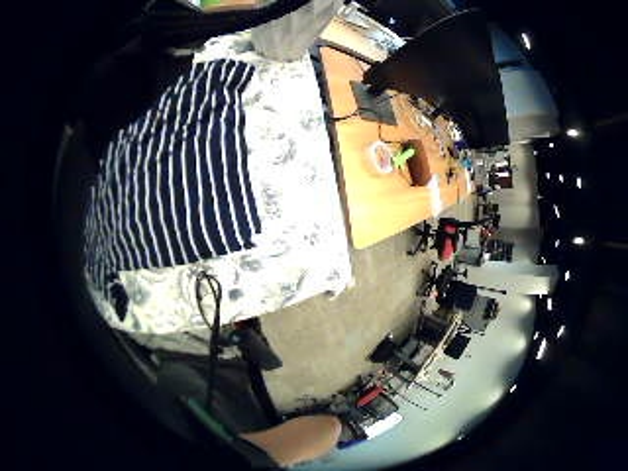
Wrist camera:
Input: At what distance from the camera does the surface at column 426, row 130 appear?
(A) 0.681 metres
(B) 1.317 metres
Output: (A) 0.681 metres
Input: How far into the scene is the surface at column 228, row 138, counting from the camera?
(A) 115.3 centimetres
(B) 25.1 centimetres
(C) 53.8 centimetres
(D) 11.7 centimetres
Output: (B) 25.1 centimetres
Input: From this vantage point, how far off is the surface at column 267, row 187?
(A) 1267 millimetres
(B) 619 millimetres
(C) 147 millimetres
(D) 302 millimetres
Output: (D) 302 millimetres
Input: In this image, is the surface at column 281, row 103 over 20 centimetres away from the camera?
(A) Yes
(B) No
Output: (A) Yes
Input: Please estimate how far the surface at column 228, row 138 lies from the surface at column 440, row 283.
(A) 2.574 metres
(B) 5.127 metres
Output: (A) 2.574 metres
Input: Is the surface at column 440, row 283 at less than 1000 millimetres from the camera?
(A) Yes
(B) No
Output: (B) No
